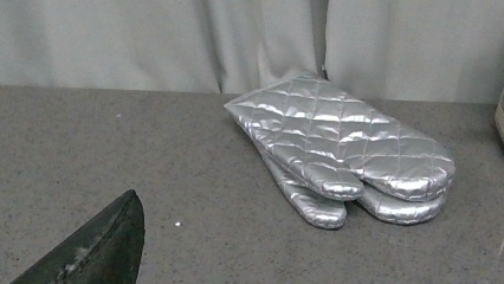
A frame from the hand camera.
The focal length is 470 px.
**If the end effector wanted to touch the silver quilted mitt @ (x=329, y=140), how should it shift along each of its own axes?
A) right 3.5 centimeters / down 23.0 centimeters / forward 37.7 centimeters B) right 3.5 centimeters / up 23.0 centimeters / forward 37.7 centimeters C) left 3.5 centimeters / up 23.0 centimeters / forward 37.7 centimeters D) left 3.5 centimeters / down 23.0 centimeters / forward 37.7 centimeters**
A

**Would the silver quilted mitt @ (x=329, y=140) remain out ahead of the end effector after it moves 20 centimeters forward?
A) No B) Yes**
B

